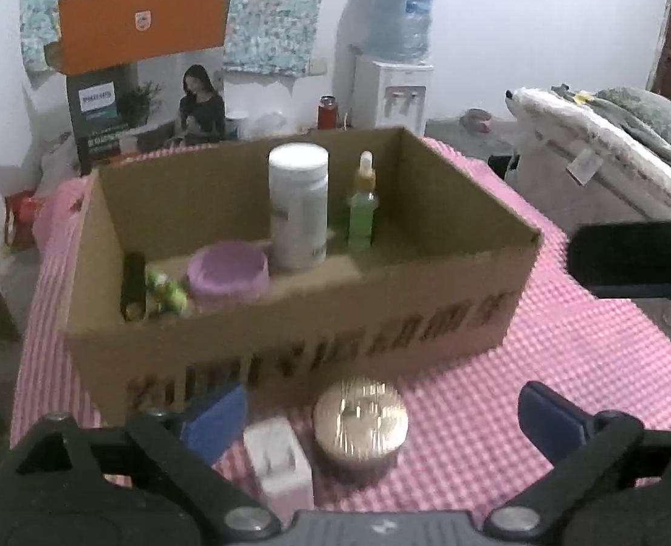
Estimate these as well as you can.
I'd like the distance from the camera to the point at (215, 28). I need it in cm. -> 106.1 centimeters
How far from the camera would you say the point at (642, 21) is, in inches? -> 83.4 inches
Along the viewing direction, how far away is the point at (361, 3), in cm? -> 172.6 centimeters
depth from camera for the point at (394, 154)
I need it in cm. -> 46.9 centimeters
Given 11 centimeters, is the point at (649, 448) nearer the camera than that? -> Yep
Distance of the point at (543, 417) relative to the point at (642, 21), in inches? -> 127.8 inches
